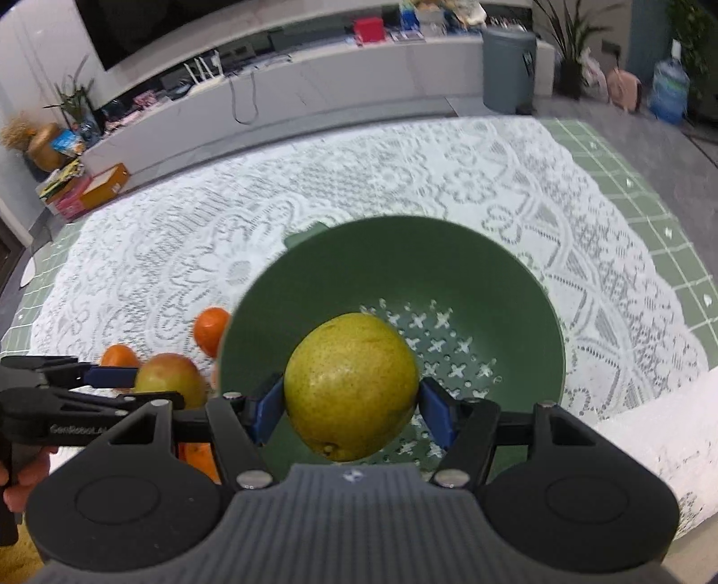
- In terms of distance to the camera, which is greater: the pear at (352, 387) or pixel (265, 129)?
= pixel (265, 129)
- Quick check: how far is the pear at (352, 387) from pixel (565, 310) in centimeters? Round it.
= 23
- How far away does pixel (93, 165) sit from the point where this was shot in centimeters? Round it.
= 152
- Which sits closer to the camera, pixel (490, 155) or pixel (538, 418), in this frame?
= pixel (538, 418)
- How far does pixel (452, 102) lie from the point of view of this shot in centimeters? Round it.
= 136
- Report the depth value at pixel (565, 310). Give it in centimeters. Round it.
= 25
